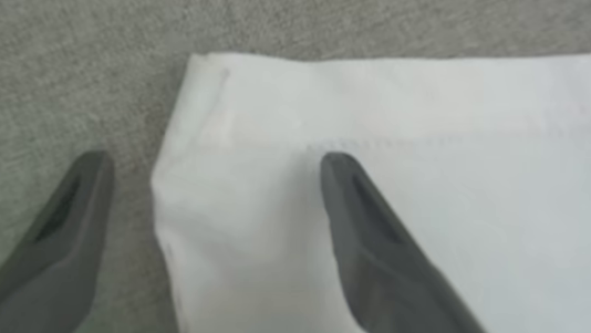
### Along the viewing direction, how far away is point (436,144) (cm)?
11.3 centimetres or so.

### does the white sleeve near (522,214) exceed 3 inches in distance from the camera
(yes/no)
yes

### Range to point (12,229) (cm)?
Around 9.6 centimetres.

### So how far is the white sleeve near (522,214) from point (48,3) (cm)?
roughly 10.5 centimetres

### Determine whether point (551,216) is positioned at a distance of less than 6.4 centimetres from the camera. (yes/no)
no

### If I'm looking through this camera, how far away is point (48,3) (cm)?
I'd estimate 10.1 centimetres.

